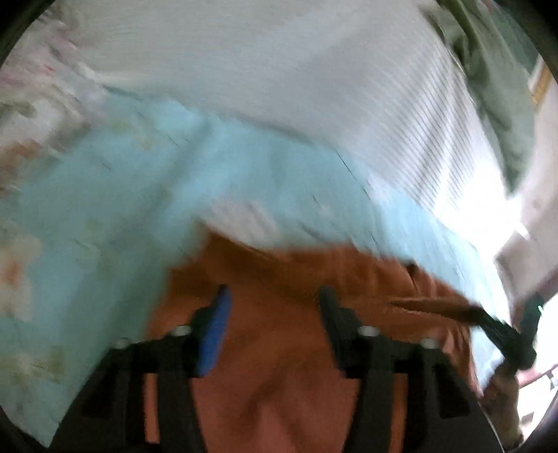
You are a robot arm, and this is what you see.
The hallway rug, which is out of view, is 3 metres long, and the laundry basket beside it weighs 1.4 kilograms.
Tell me: the spot at pixel (101, 154) or the spot at pixel (426, 85), which is nearer the camera? Tell me briefly. The spot at pixel (101, 154) is closer to the camera.
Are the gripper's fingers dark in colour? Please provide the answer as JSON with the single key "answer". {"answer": "yes"}
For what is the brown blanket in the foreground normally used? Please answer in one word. Warmth
From where the camera sits, does the spot at pixel (397, 128) lie nearer than the spot at pixel (280, 58)? no
Which object lies further away from the lens, the light blue floral bedsheet at (104, 209) or the spot at (313, 87)? Tell me briefly. The spot at (313, 87) is further away.
am i right that the spot at pixel (376, 266) is further from camera than the spot at pixel (164, 185) yes
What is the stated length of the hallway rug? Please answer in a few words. 3 metres
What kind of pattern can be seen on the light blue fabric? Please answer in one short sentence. The light blue fabric has a pale, blurred floral-looking pattern.
